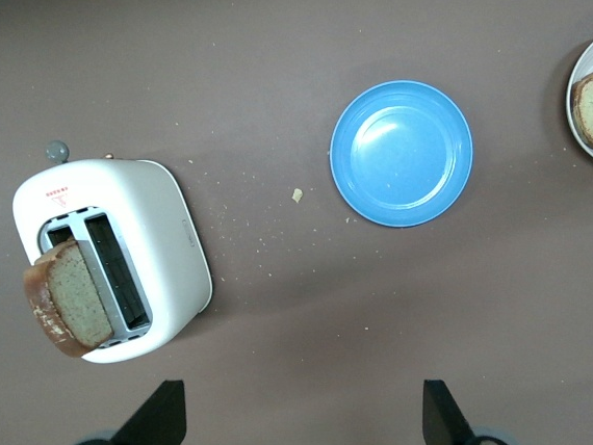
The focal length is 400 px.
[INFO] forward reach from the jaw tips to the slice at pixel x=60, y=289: 21 cm
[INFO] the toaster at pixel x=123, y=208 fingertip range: 34 cm
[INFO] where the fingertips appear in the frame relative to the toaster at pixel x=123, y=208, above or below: Below
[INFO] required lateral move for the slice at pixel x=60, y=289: Left
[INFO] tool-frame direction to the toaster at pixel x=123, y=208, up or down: Up
